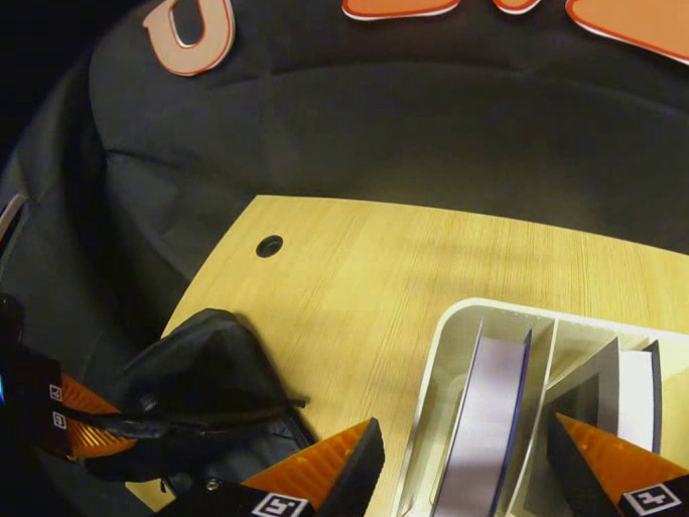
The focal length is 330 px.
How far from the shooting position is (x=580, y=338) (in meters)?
0.194

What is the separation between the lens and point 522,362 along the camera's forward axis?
0.475 feet

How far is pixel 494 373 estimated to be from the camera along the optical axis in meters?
0.146

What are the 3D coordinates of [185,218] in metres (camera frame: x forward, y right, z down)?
(0.874, -0.486, -0.144)

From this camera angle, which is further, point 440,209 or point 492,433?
point 440,209

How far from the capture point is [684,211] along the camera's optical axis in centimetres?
25.5

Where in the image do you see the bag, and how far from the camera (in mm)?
[209, 387], 378 mm

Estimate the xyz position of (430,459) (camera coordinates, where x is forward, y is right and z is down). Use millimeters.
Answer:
(290, 79, 255)

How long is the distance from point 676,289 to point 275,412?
24.58 inches

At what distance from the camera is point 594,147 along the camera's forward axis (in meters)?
0.278

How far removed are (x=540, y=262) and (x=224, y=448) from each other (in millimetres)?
543

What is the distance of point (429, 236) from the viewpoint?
523 mm

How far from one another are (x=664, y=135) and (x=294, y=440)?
587mm

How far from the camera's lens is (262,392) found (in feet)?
1.205

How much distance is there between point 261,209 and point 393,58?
515mm

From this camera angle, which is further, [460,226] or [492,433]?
[460,226]

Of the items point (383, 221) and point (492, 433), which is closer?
point (492, 433)

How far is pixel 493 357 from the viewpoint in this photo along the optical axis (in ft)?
0.499
